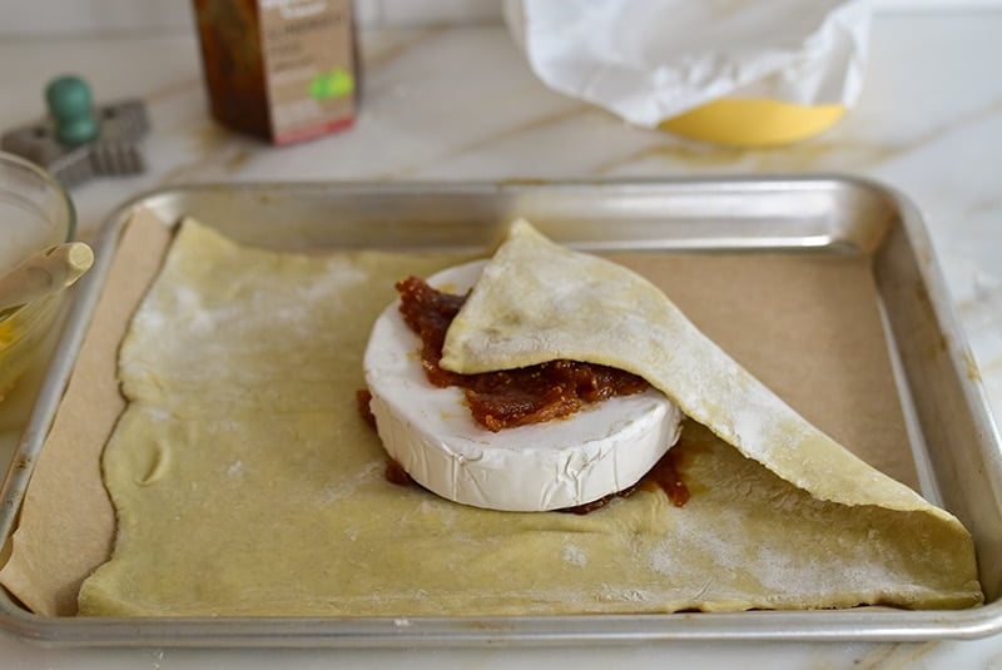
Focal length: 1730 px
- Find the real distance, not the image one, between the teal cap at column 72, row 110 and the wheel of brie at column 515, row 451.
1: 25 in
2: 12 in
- 2
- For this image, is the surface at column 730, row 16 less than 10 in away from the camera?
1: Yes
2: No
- 2
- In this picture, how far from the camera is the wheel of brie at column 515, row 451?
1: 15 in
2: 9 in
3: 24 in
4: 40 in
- 3
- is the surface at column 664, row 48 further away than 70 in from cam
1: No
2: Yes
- 1
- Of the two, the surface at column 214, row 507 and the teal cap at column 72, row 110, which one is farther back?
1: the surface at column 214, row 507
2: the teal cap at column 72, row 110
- 2
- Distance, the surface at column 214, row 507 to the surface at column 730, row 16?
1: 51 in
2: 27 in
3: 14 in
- 3
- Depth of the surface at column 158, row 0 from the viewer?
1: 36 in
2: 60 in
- 1
